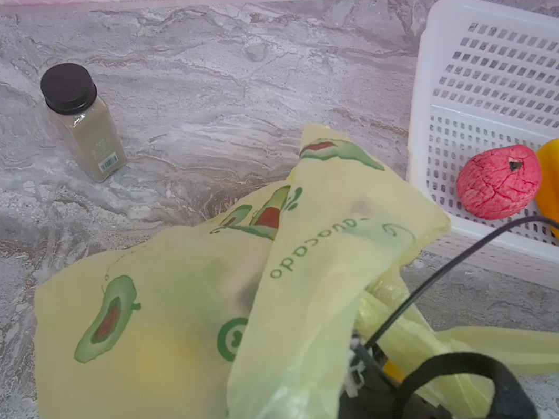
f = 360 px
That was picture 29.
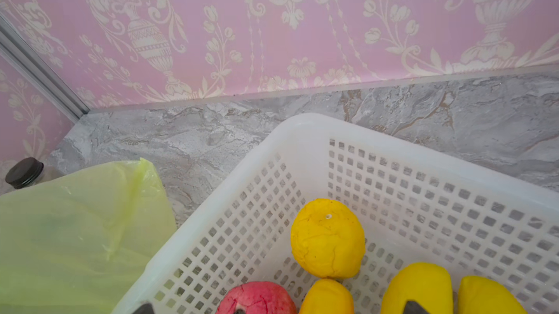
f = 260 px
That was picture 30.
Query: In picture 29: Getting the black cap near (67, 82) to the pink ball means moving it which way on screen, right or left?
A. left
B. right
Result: B
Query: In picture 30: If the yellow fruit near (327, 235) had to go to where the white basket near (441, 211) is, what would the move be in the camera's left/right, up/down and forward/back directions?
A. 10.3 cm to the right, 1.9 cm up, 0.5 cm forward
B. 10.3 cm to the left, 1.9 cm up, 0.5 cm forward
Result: A
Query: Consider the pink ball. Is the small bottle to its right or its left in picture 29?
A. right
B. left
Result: B
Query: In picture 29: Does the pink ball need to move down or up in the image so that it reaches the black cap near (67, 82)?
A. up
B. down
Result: A
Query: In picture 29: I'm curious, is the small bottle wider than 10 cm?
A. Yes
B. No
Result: B
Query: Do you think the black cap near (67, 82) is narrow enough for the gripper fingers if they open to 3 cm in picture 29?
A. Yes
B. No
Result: B
